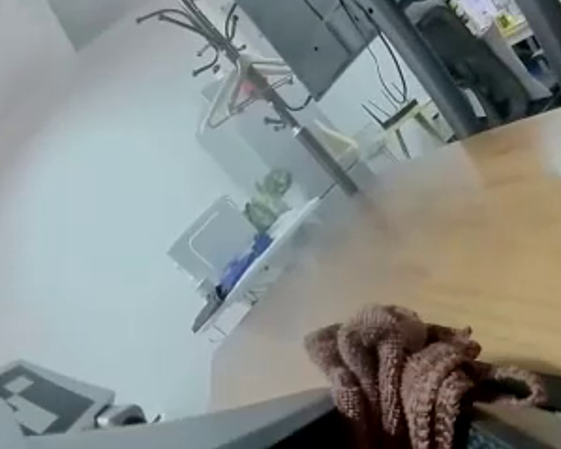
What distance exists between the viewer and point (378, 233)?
0.385 m

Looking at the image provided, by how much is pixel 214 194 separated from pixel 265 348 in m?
1.744

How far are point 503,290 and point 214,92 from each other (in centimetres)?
162.8

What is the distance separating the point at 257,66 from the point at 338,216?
0.655m

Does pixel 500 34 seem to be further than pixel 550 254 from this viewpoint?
Yes

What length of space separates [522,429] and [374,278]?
0.836 ft

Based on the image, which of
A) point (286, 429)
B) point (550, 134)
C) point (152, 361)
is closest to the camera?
point (286, 429)

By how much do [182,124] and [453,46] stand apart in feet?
5.727

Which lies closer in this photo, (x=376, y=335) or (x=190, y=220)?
(x=376, y=335)

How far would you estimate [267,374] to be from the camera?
0.332 m

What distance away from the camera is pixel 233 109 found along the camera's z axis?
2.850 ft

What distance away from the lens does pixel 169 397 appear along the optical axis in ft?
6.188

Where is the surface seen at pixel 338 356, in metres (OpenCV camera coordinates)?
(0.018, 0.045, 0.090)

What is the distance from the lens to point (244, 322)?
611 millimetres

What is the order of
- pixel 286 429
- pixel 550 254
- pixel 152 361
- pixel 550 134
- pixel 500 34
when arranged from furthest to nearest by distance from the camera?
pixel 152 361 > pixel 500 34 > pixel 550 134 > pixel 550 254 > pixel 286 429

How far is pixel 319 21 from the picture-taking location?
636 mm

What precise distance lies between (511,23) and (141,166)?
2.662 metres

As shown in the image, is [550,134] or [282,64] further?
[282,64]

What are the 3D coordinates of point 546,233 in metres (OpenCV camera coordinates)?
(0.177, 0.002, 0.135)

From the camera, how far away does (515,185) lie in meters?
0.204

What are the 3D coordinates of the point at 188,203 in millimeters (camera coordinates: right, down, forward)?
(-620, -140, 2022)

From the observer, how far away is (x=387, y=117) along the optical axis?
1796 mm

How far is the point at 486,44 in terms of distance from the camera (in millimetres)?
827
